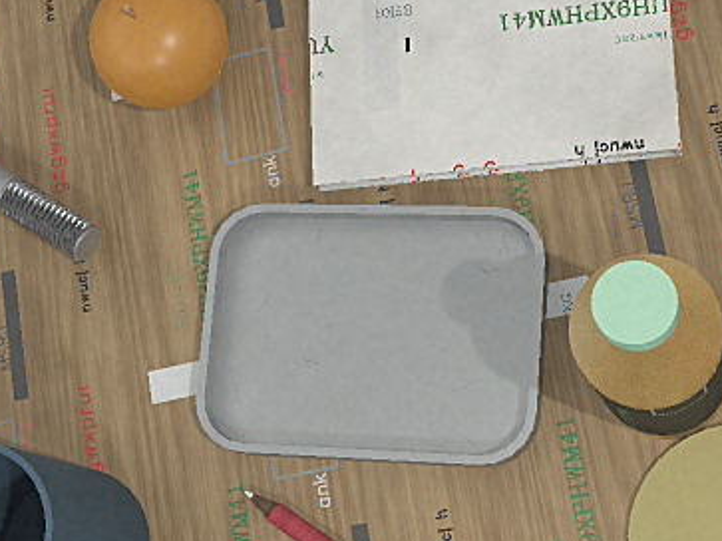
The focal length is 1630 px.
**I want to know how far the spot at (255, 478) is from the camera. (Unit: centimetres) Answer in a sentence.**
It's 75.5 cm away.

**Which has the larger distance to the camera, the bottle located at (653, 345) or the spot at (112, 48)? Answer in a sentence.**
The spot at (112, 48) sits farther back.

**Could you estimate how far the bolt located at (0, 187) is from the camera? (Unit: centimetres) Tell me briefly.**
Estimated at 79.2 cm.

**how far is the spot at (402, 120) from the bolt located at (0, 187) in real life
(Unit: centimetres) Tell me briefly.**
About 19.9 cm apart.

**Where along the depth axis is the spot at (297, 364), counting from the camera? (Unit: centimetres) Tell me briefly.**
About 75.9 cm.

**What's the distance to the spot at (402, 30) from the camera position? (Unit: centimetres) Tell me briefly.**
77.3 cm from the camera.

